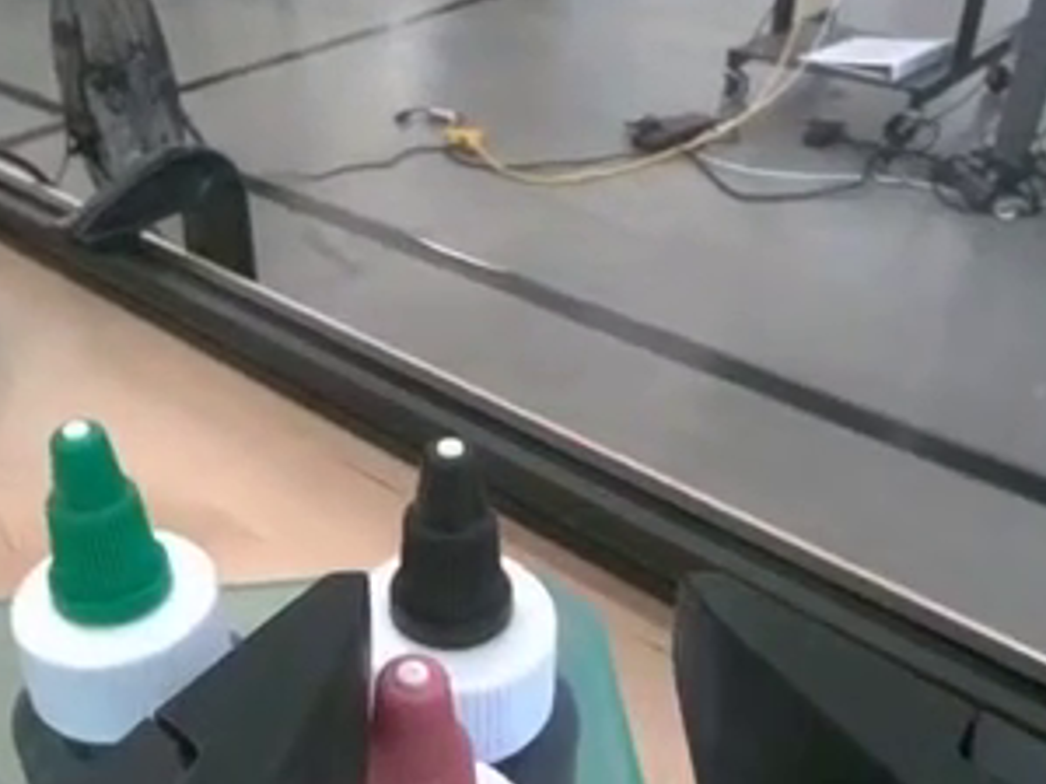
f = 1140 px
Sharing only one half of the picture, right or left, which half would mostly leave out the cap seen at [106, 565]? right
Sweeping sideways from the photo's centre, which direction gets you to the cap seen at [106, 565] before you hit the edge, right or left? left
